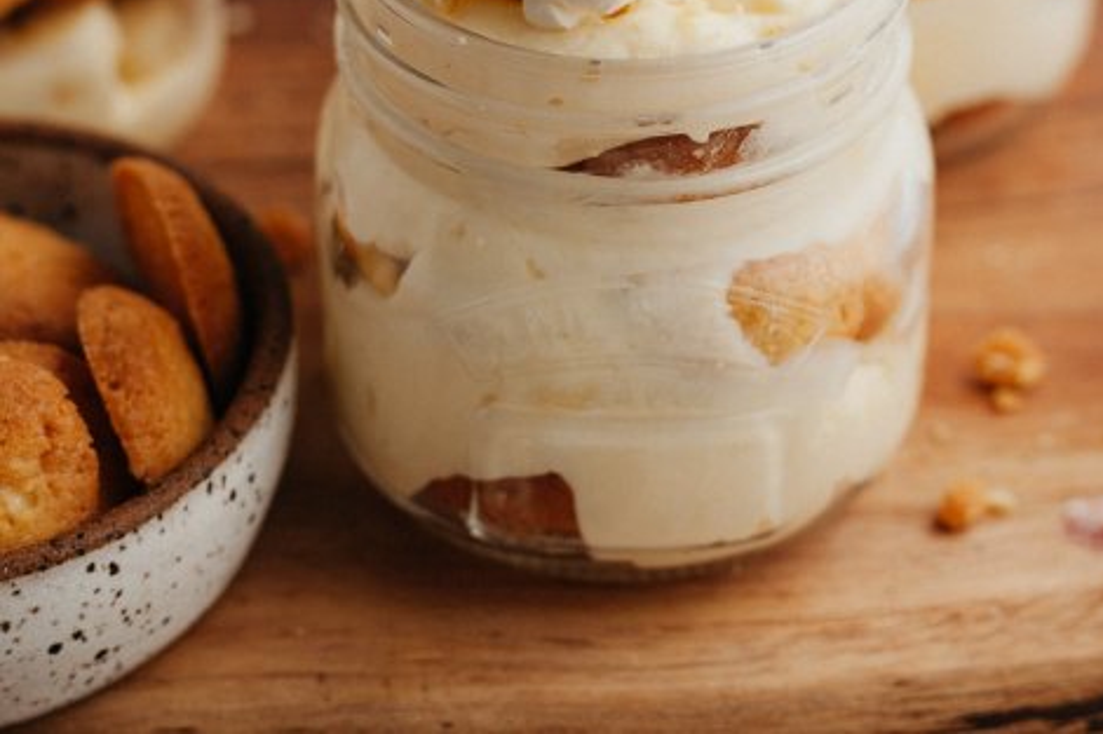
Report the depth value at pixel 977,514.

49.7 centimeters

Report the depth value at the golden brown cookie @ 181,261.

47.7 centimeters

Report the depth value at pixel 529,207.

45.1 centimeters

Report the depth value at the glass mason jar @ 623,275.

45.0 centimeters

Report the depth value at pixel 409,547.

49.3 centimeters

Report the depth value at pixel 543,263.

45.1 centimeters

